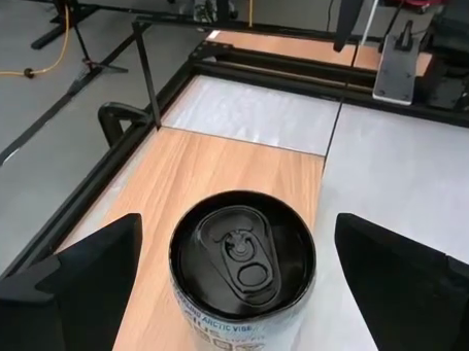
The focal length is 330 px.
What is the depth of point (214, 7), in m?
2.21
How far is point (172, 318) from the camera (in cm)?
26.2
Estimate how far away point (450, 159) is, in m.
0.40
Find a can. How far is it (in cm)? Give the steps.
Position in the image: (241, 243)
Opposite edges: (170, 270), (314, 270)
Apparent size = 314 − 170 = 144 px
Real size ≈ 5.2 cm
Depth = focal length × real size ÷ apparent size = 330 × 5.2 ÷ 144 = 11.9 cm
